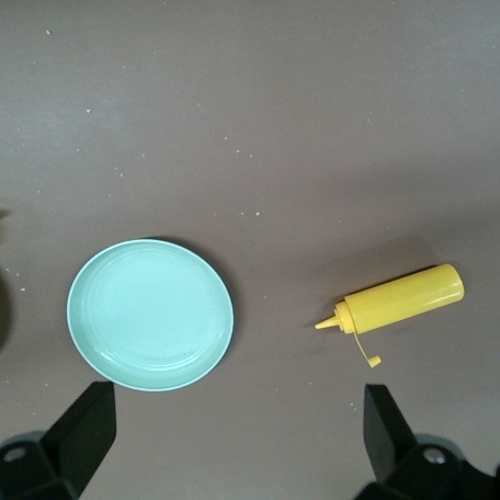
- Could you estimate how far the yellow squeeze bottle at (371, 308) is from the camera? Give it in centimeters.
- ~50.2cm
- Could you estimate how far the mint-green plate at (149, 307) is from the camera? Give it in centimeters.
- ~53.1cm
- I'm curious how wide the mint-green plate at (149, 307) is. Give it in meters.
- ~0.200m
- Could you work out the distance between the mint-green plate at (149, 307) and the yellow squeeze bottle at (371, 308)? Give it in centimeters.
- ~27.2cm
